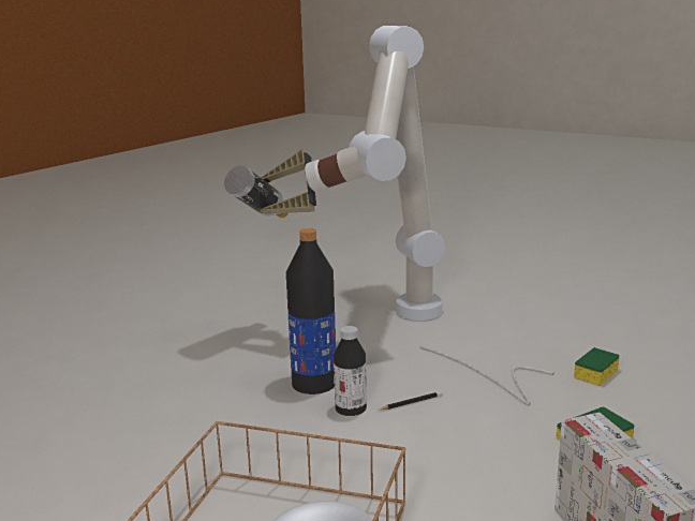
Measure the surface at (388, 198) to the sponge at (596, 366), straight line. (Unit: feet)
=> 4.9
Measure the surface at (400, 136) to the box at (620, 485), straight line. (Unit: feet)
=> 3.0
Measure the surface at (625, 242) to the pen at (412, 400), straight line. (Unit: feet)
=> 3.9
